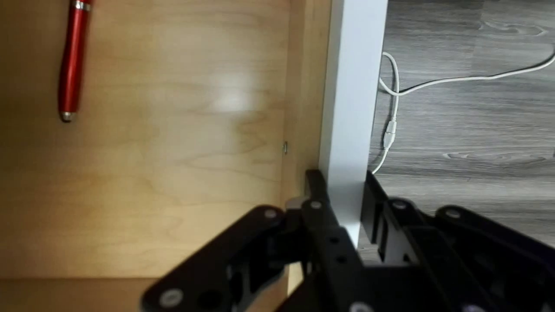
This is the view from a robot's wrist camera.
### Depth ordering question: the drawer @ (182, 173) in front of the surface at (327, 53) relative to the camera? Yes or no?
No.

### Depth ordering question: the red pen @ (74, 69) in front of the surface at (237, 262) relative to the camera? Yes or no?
No.

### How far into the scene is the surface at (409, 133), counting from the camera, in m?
I'd estimate 1.027 m.

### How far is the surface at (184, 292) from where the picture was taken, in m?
I'd say 0.083 m.

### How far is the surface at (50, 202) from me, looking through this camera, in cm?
It's roughly 23.8 cm from the lens.

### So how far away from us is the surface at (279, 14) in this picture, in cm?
The surface at (279, 14) sits about 22.0 cm away.

